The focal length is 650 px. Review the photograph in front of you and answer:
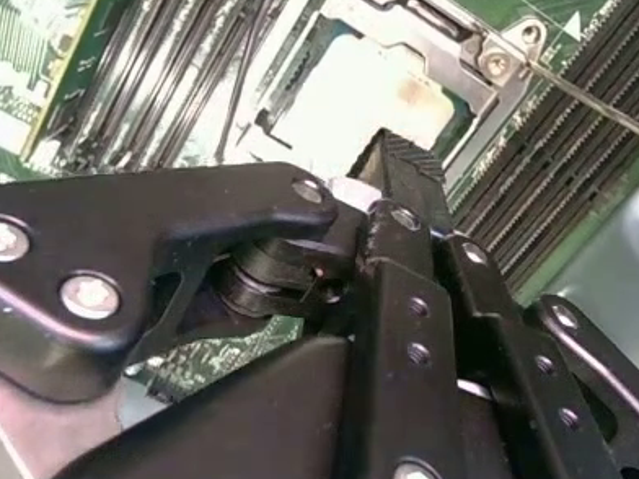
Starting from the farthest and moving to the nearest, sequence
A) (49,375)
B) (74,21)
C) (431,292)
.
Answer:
(74,21) → (431,292) → (49,375)

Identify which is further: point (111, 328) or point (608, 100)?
point (608, 100)

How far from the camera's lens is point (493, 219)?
21.9cm

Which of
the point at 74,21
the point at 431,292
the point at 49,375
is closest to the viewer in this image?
the point at 49,375

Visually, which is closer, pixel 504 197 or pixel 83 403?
pixel 83 403

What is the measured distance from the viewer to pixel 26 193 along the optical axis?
0.268ft

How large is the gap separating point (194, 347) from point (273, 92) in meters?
0.109

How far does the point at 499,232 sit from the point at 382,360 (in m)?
0.151

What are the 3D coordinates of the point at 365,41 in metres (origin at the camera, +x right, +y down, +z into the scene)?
(0.014, -0.058, 0.188)

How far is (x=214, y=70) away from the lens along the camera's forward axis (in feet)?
0.651

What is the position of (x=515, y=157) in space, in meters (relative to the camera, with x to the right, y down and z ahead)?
(0.064, -0.027, 0.207)

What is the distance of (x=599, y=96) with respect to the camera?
0.642ft

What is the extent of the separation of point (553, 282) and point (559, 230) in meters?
0.021

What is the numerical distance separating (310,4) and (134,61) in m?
0.056

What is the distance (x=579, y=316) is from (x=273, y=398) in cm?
7.5

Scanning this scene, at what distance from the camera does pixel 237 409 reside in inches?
2.90

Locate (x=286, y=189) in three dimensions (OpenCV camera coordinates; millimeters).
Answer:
(-6, -9, 113)

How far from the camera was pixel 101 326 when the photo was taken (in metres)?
0.070

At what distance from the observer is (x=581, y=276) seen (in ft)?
0.726

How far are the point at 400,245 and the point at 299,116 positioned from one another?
94mm

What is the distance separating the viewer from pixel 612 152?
205mm

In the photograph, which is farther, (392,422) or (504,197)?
(504,197)

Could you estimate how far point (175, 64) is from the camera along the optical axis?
197mm
